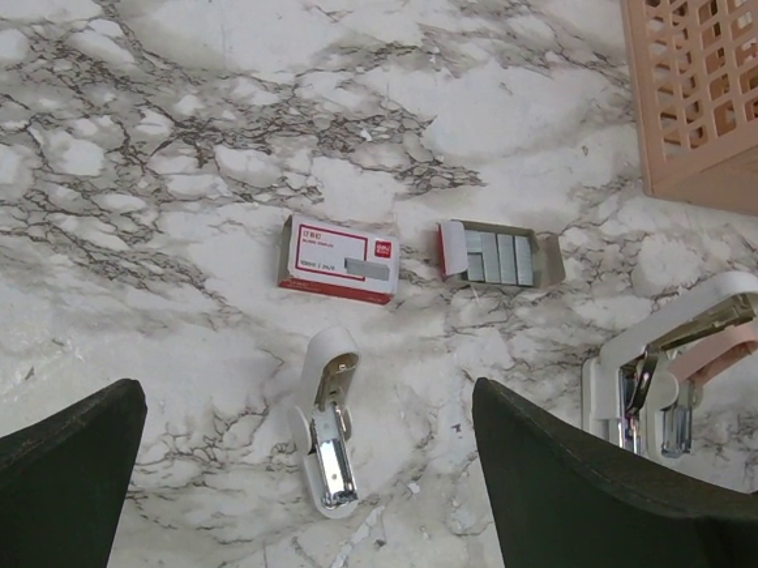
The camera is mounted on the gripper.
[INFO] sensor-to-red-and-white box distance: 32 centimeters
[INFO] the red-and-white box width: 4 centimeters
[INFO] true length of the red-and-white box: 7 centimeters
